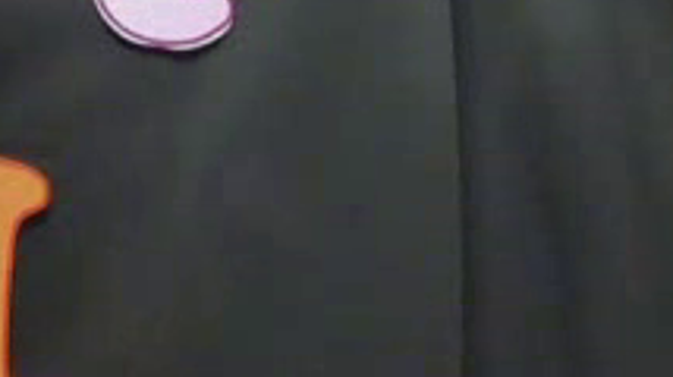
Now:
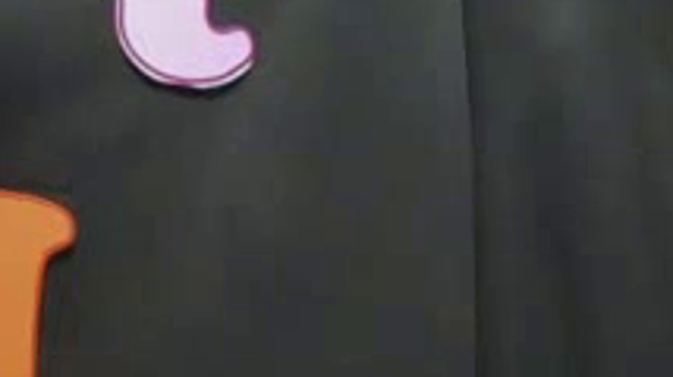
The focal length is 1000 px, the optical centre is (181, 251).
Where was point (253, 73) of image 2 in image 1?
[232, 35]
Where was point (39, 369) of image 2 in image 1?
[12, 335]
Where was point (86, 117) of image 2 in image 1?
[62, 81]
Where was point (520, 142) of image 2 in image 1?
[507, 106]
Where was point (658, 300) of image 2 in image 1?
[648, 264]
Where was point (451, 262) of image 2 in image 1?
[436, 228]
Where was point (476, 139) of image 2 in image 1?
[462, 104]
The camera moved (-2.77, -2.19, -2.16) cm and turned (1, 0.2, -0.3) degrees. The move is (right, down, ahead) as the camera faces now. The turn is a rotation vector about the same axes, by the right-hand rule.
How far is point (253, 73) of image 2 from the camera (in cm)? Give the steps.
Same point in image 1: (232, 35)
Lens distortion: too large to triangulate
Depth by eye ≈ 108.6 cm
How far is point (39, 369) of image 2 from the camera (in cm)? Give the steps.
Same point in image 1: (12, 335)
Lens distortion: too large to triangulate
Depth by eye ≈ 96.2 cm
